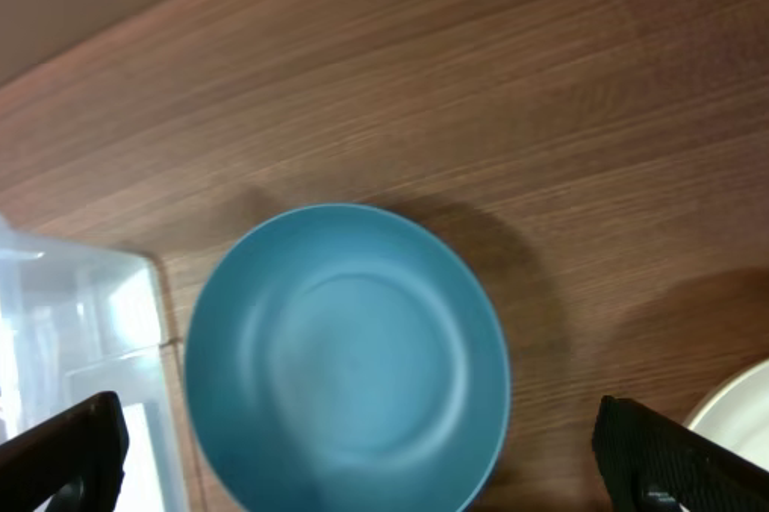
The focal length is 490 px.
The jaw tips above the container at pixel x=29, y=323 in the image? No.
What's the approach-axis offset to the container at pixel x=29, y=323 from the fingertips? The remaining forward travel before the fingers are even with the container is 14.5 centimetres.
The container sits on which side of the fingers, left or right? To line up with the container, the gripper must shift left.
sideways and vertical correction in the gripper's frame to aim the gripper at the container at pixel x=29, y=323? The sideways and vertical offset from the gripper's axis to the container at pixel x=29, y=323 is 18.5 centimetres to the left and 7.9 centimetres down.
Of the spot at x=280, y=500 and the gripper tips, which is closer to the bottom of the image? The spot at x=280, y=500 is nearer the bottom of the image than the gripper tips.
